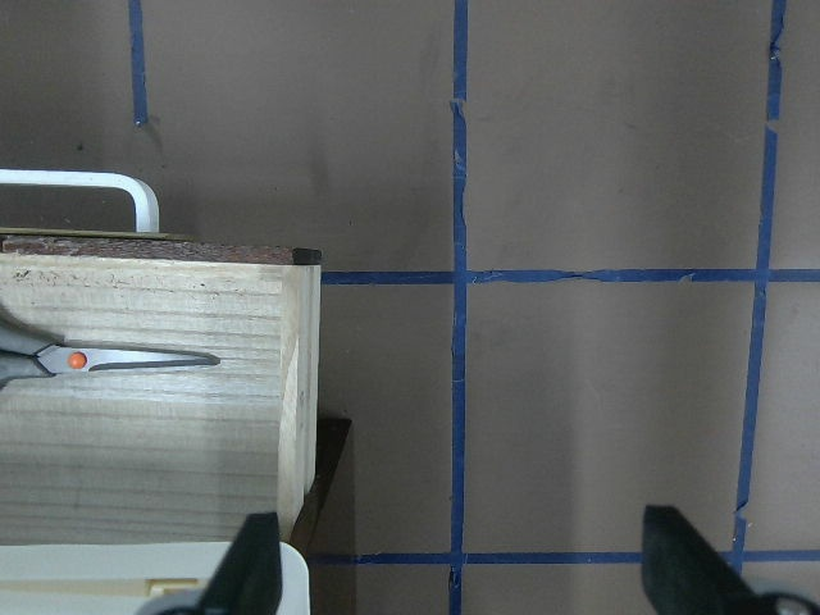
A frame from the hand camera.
- For alignment with the scissors @ column 30, row 352, what lateral step should the arm take in meters?
- Left: 0.239 m
- Report the distance the scissors @ column 30, row 352 lies ahead of the fingertips along the gripper's heading. (Unit: meters)
- 0.192 m
- In the wrist camera, up or down from the end effector centerline, how far is the scissors @ column 30, row 352 in meters?
- Up: 0.010 m
